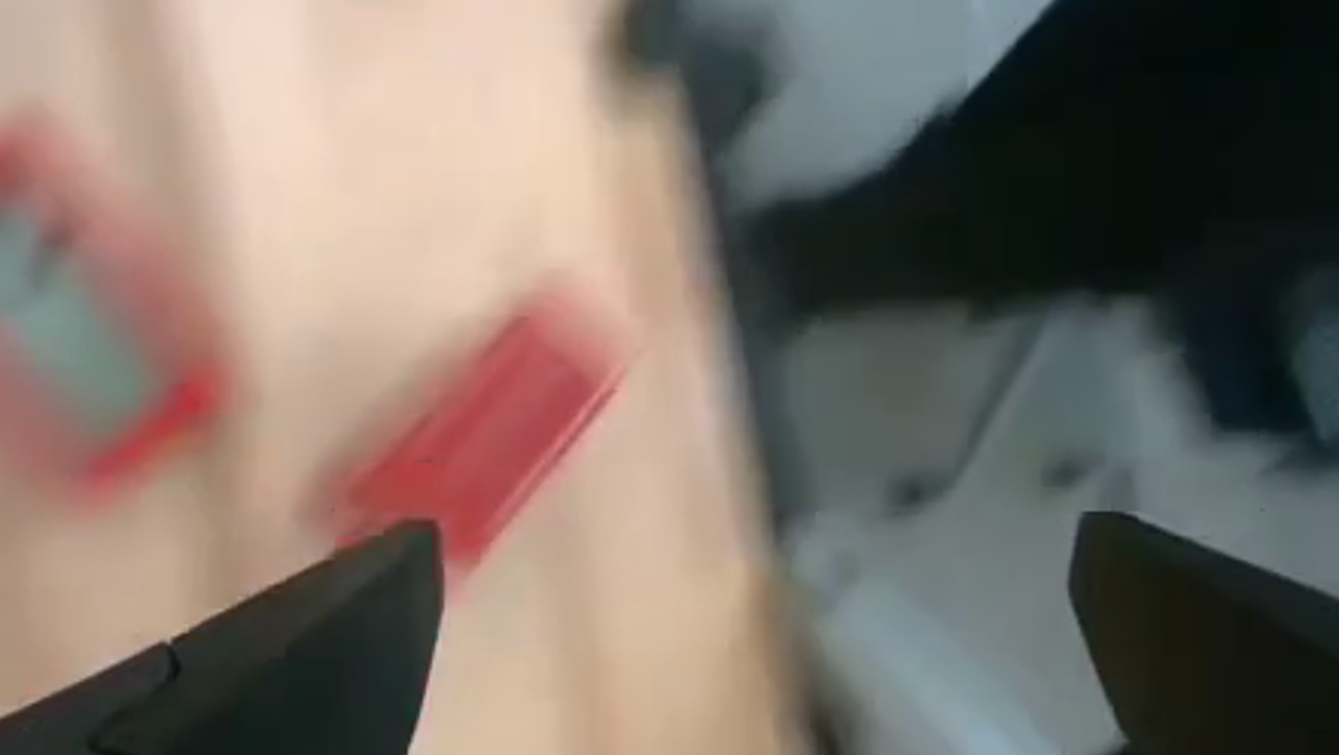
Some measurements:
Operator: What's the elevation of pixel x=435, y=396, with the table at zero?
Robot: 0.0 cm
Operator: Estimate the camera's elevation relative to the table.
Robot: 22.3 cm
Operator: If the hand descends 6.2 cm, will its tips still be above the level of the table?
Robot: yes
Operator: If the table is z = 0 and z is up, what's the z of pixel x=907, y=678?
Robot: 3.6 cm
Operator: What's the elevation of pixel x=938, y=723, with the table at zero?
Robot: 4.5 cm
